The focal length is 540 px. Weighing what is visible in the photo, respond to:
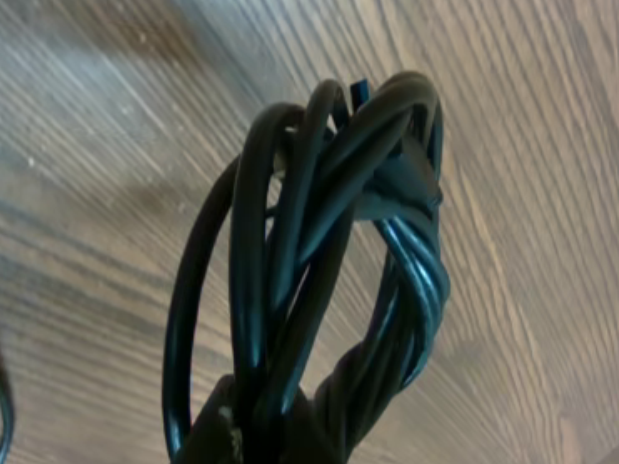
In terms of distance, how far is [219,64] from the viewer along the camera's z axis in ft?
0.72

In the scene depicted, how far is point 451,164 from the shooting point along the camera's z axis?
0.32 m

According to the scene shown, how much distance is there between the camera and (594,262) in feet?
1.57

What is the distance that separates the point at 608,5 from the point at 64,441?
38.9 cm

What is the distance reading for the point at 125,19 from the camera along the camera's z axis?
192 mm

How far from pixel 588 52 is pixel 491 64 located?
0.254 ft

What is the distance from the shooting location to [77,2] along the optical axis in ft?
0.59

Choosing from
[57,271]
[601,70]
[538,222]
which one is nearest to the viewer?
[57,271]

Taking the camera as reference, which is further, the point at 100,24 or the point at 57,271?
the point at 57,271

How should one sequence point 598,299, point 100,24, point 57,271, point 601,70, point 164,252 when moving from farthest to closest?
point 598,299 > point 601,70 > point 164,252 > point 57,271 > point 100,24

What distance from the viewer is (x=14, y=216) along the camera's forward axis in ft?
0.69

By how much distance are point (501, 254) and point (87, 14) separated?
31.8cm

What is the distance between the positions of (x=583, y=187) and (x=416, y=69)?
20.3cm

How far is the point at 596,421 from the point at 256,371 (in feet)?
2.48

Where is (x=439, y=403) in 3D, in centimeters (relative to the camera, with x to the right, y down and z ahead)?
(11.0, 14.6, 47.6)

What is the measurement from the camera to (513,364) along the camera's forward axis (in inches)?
19.87

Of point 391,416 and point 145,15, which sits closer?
point 145,15

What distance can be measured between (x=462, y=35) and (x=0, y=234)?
0.23 metres

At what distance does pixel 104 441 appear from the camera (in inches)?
11.91

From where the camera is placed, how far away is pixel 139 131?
21.7 cm

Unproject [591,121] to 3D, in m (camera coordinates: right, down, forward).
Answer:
(0.184, -0.073, 0.367)

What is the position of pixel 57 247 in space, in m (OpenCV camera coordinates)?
(-0.109, 0.007, 0.226)
